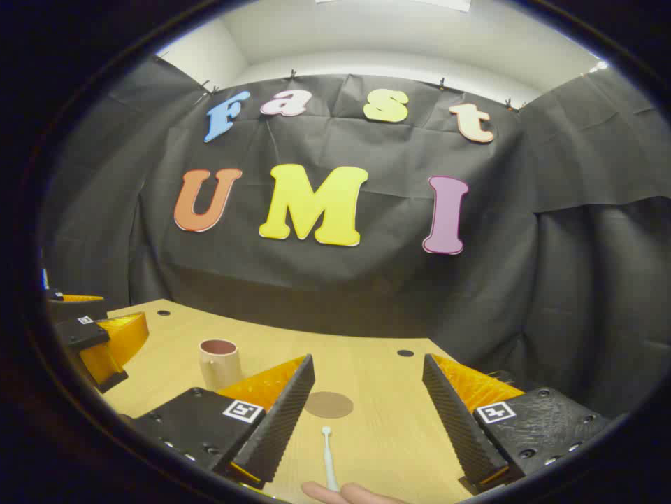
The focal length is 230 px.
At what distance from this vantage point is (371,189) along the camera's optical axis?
0.767 meters

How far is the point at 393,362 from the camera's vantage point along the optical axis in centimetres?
52.3

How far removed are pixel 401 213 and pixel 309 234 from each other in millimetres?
327

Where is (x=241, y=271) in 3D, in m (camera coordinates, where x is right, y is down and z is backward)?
(-0.348, 0.076, -0.772)

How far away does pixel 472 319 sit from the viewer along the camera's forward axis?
663 millimetres

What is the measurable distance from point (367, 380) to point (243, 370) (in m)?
0.287

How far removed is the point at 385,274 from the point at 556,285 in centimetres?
64.2

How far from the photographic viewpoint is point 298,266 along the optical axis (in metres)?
0.765

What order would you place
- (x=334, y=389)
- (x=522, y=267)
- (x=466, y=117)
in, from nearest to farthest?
(x=334, y=389) → (x=522, y=267) → (x=466, y=117)

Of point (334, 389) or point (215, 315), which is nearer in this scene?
point (334, 389)

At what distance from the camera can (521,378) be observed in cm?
52.7

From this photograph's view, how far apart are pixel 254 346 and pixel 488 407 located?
630 millimetres

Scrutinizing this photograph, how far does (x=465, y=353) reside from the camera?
0.655m

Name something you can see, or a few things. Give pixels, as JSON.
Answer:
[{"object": "toothbrush", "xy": [328, 458]}]

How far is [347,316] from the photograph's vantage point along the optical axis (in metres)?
0.746

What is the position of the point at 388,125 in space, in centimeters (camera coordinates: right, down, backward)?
(20.1, -62.0, -80.6)

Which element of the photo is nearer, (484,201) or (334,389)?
(334,389)

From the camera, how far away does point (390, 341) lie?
27.21 inches
